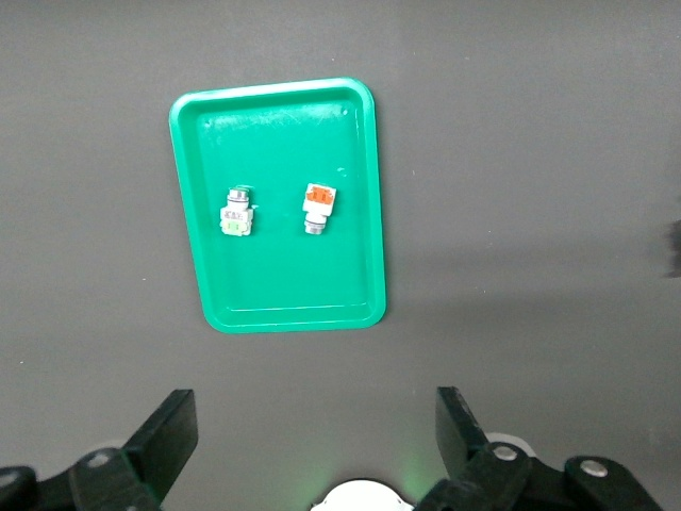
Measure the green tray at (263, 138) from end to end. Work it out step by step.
True size ≈ 33.1 cm
Edges: (269, 85), (288, 330)
Apparent size = sqrt((288 - 269)^2 + (330 - 85)^2) = 246 px
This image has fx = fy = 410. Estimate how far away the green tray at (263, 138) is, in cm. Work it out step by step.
Depth = focal length * true size / apparent size = 410 * 33.1 / 246 = 55.2 cm
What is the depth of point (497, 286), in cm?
58.1
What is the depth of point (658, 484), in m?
0.646
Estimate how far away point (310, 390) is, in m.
0.650
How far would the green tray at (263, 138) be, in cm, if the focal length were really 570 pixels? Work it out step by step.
Depth = focal length * true size / apparent size = 570 * 33.1 / 246 = 76.7 cm
